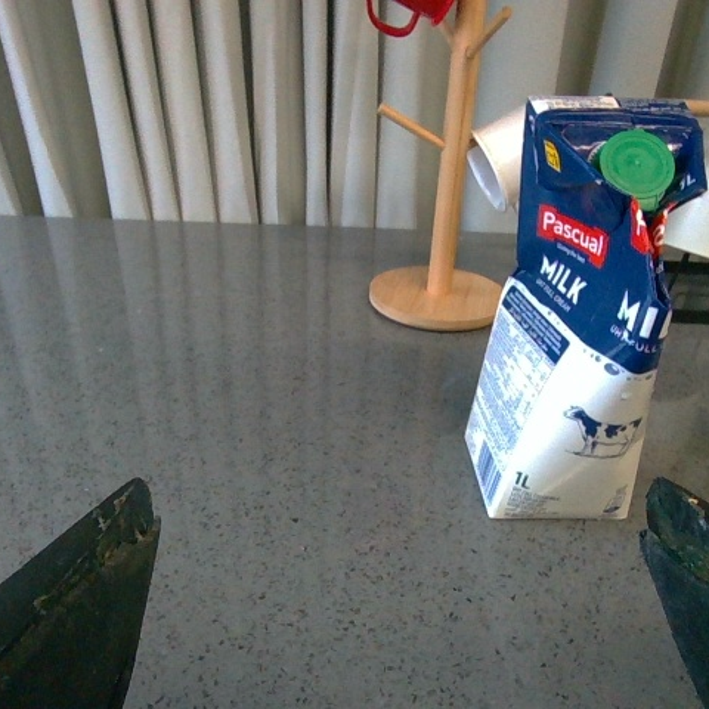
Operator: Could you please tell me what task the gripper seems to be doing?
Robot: Possibly reaching for a carton
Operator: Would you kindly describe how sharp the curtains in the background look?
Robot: Slightly soft, but clearly visible
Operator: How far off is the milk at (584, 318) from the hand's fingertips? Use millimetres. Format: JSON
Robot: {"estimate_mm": 179}
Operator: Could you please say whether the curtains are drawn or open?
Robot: Drawn
